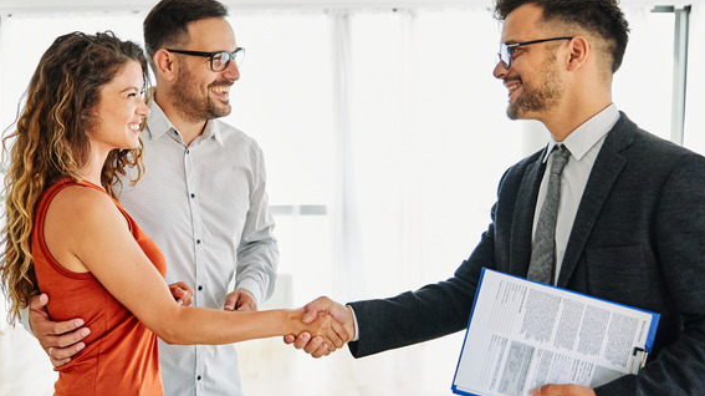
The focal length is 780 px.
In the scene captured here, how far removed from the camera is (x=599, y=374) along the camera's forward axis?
1.38m

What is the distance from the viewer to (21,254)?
1588 millimetres

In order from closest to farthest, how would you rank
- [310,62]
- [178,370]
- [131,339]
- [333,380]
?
[131,339]
[178,370]
[333,380]
[310,62]

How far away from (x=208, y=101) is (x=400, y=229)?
421 centimetres

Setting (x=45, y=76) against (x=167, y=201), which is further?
(x=167, y=201)

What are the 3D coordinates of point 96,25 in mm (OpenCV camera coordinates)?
(-1963, -1319, 5996)

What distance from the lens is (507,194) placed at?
5.71 feet

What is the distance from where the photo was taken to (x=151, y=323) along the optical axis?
1558 mm

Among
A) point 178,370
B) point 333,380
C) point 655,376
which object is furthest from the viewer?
point 333,380

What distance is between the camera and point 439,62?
20.1 feet

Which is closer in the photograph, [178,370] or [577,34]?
[577,34]

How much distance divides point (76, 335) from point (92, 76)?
1.75 ft

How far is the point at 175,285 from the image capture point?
6.23 ft

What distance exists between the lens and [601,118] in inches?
62.7

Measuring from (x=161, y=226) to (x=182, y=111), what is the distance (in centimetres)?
32

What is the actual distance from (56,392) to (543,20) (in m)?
1.25

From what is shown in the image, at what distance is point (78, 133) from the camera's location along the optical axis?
1.62m

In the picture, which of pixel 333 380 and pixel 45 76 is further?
pixel 333 380

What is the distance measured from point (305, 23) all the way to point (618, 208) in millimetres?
4899

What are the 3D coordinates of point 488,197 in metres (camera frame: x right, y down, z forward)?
(1.09, 0.00, 6.30)

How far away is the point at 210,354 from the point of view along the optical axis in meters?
2.02

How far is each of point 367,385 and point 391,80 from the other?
8.29 ft

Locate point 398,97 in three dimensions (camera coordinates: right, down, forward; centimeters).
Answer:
(36, -78, 611)
